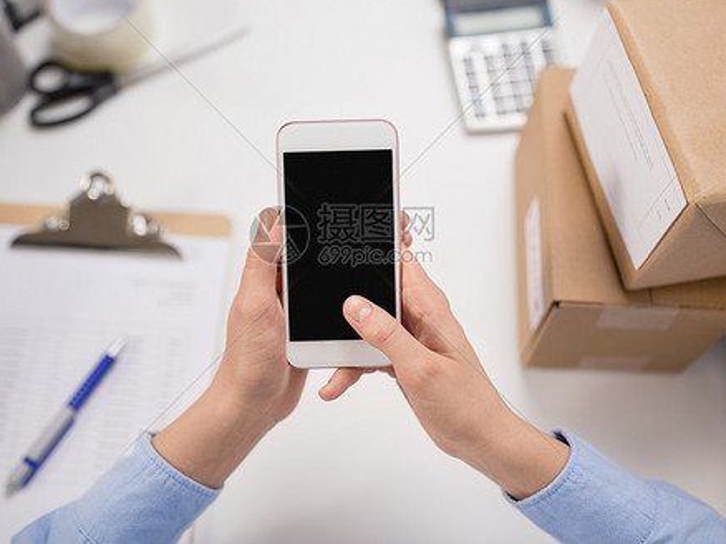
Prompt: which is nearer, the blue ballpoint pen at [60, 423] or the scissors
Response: Pretty sure it's the blue ballpoint pen.

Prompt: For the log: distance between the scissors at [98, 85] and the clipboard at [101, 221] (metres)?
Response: Looks like 0.139 meters.

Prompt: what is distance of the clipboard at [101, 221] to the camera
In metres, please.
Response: About 0.820 meters.

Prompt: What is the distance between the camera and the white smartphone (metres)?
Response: 0.606 meters, roughly.

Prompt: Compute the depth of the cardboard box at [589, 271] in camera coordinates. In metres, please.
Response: That's 0.702 meters.

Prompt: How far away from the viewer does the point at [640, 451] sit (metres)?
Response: That's 0.752 meters.

